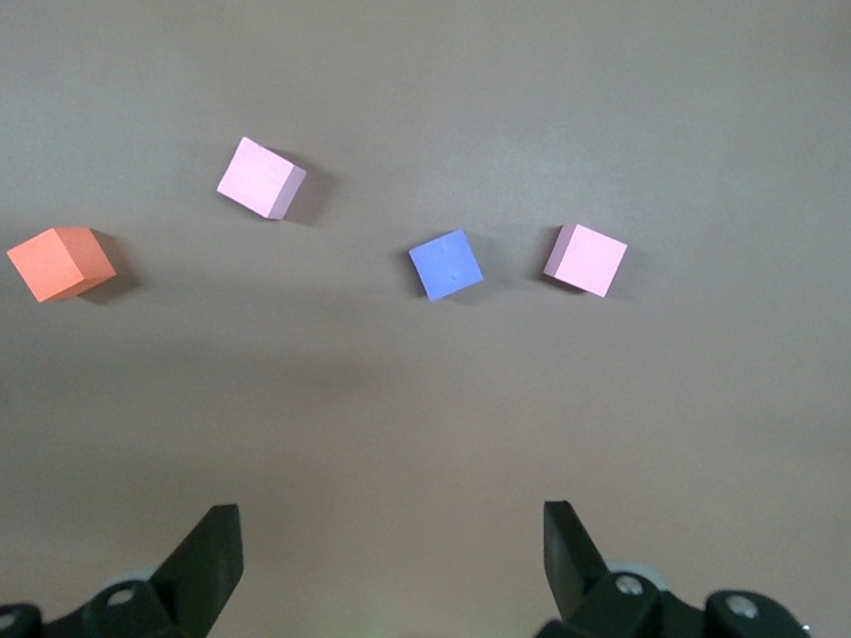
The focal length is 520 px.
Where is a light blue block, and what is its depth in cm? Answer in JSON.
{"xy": [447, 266], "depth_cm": 53.8}
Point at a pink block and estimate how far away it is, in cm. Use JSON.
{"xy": [261, 180], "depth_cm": 52.9}
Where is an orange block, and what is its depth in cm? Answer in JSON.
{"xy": [60, 262], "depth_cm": 54.5}
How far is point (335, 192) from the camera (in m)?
0.587
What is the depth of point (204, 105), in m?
0.574
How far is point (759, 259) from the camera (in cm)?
58.9
